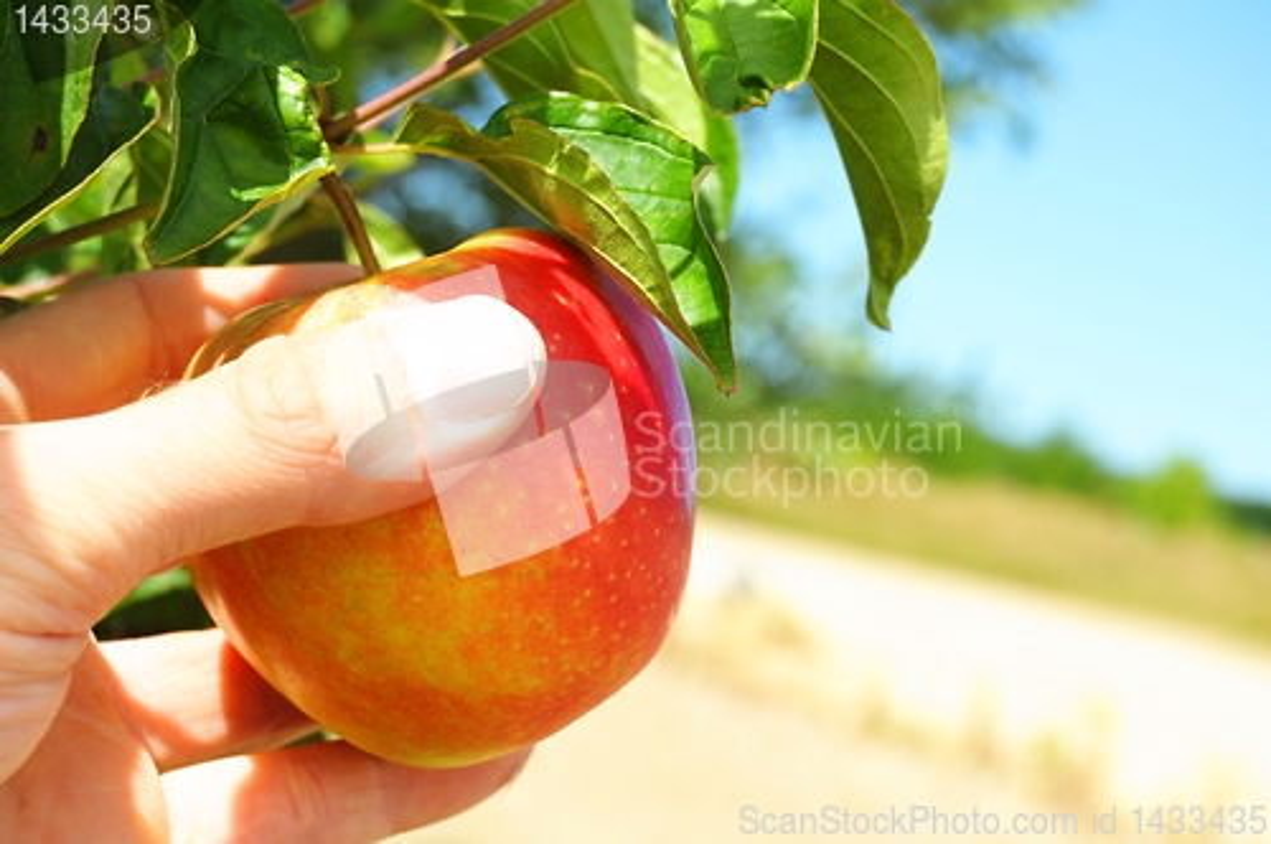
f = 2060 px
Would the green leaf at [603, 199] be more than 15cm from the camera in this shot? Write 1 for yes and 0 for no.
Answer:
1
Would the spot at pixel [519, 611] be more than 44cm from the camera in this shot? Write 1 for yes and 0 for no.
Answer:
0
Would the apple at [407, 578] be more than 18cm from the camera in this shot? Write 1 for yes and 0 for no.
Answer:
1
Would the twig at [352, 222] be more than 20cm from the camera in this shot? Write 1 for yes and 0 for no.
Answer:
1
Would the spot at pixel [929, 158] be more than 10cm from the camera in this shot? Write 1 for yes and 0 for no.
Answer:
1
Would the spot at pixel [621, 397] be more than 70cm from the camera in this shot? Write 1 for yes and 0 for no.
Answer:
0
